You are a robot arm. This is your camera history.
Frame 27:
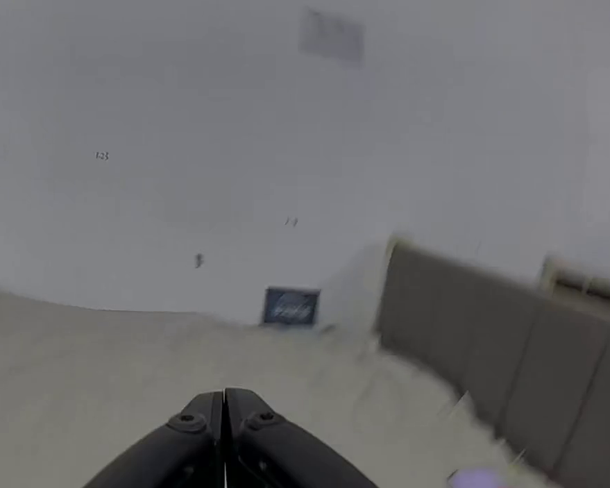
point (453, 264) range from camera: 89.6 centimeters
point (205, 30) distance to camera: 108.3 centimeters
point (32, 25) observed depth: 92.6 centimeters
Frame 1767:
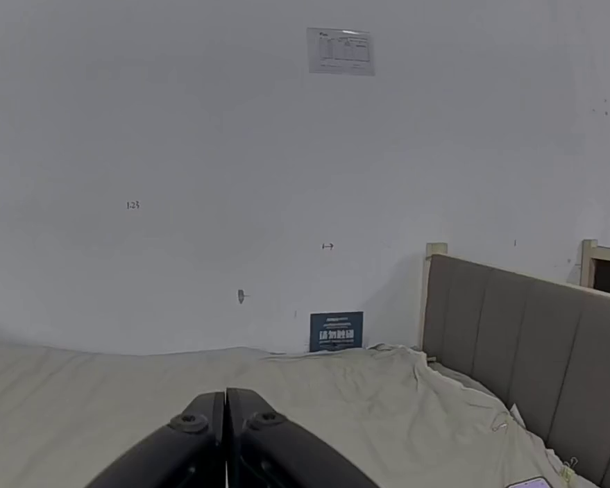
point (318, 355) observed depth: 116.8 centimeters
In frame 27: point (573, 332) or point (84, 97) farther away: point (84, 97)
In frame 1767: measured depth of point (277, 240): 121.7 centimeters
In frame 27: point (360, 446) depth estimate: 61.1 centimeters
